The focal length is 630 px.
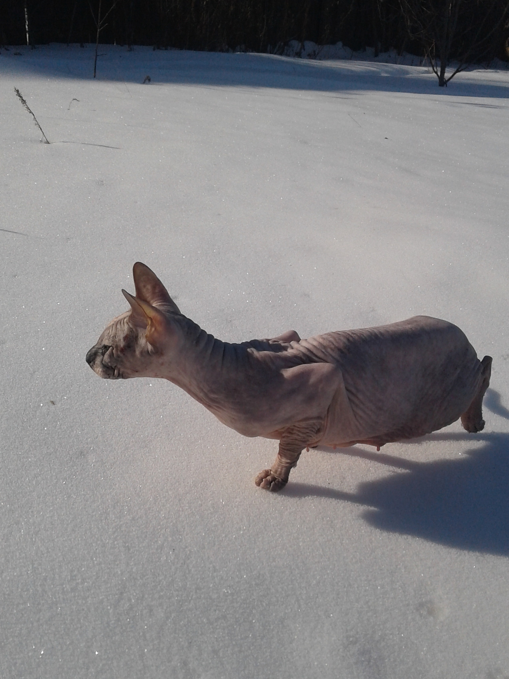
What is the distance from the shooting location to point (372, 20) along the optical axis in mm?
12168

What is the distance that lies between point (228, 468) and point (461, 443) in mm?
735

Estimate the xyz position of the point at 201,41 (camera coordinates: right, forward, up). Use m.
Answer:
(-0.70, 8.66, 3.97)

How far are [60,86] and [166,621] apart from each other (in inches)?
189

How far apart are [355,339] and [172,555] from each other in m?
0.74

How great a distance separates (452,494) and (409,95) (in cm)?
550

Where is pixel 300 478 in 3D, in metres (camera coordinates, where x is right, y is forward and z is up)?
(0.13, 1.82, -0.40)

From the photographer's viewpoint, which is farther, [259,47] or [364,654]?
[259,47]

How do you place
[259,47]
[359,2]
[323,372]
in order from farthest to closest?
[359,2]
[259,47]
[323,372]

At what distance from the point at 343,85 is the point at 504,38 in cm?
750

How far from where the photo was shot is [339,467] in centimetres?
187

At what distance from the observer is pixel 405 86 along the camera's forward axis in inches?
301

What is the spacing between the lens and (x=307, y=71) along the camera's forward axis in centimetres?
752

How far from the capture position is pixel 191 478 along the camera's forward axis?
176 centimetres

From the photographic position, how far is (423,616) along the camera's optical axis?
4.65ft

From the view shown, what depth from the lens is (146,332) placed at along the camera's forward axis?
4.92ft

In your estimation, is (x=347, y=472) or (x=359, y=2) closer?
(x=347, y=472)

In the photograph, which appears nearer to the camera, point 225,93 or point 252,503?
point 252,503

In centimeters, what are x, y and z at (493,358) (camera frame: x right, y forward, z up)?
(85, 226, -7)

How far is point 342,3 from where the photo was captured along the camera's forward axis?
11.6 meters

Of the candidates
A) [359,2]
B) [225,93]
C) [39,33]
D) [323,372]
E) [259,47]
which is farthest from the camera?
[359,2]

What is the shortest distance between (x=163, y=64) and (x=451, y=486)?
6.31m

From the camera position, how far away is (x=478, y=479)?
1.81 m
